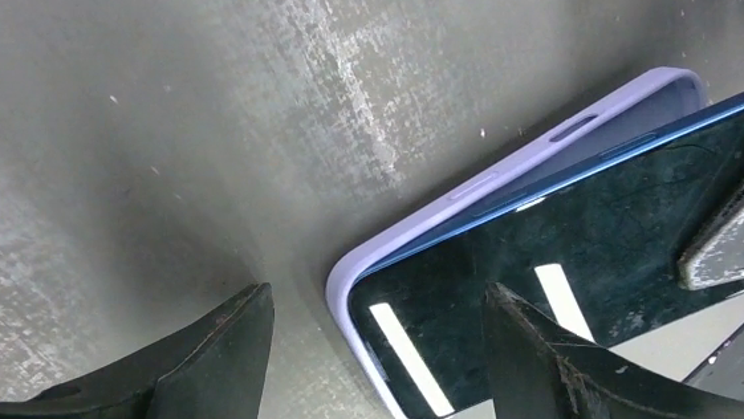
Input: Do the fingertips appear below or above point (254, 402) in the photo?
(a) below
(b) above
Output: b
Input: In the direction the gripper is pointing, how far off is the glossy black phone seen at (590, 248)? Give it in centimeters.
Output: 1.8 centimeters.
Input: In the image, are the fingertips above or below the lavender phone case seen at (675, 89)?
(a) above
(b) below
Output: b
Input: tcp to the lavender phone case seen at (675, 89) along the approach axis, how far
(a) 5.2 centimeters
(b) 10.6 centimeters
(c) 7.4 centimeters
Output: c
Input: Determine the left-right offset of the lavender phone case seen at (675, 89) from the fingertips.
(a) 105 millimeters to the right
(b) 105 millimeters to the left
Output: a
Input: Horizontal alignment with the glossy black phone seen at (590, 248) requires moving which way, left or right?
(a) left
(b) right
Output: b
